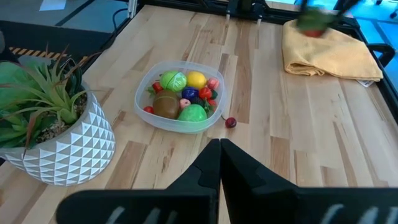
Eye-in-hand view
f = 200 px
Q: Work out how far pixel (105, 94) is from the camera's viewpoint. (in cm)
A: 43.6 centimeters.
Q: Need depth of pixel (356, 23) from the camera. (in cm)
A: 67.2 centimeters.
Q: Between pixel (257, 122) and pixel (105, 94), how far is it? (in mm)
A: 332 millimeters.
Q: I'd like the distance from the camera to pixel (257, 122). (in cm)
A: 41.2 centimeters.
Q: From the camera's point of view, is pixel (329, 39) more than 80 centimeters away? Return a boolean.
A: False
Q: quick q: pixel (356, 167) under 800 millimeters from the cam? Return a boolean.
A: True
